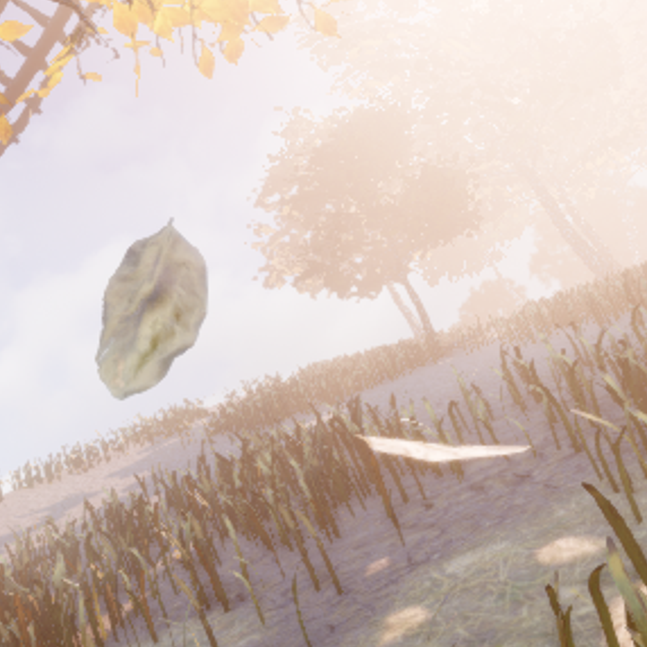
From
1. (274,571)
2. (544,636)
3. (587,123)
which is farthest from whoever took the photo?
(587,123)

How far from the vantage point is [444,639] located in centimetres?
651

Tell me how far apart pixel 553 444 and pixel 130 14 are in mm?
7784

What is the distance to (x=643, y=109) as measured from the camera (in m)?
48.7

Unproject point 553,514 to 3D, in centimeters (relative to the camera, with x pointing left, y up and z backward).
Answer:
(-229, -180, -810)

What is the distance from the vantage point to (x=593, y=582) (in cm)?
472

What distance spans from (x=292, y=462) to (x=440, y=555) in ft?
14.1

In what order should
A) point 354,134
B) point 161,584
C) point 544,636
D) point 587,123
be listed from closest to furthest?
point 544,636 → point 161,584 → point 354,134 → point 587,123

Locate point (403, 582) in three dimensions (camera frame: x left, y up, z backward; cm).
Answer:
(-75, -243, -796)

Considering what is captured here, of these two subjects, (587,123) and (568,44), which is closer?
(568,44)

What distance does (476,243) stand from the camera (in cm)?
7556

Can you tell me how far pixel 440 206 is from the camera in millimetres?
31736

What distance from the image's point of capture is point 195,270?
1.56 m

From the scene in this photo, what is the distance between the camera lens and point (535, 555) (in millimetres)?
7349

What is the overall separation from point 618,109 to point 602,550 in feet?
159

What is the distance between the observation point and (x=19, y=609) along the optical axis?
924 cm

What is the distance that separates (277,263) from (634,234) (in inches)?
1911

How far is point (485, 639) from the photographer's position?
626 centimetres

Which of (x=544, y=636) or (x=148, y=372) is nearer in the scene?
(x=148, y=372)

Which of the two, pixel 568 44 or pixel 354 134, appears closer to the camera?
pixel 354 134

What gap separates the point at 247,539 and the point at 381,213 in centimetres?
2159

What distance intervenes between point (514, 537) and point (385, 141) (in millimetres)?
28792

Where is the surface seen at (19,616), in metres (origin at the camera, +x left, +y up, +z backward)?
(3.66, -3.33, -9.25)
